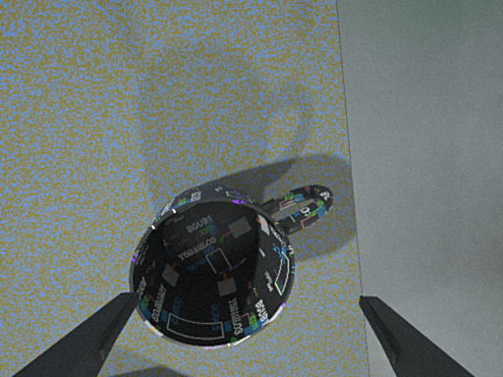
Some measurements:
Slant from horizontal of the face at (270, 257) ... 86 deg
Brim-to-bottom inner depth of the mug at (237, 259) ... 6.5cm
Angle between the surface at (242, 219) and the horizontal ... 0 deg
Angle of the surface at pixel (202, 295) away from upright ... 6 deg
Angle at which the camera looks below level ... 75 deg
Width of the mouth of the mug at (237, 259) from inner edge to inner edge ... 7.9cm
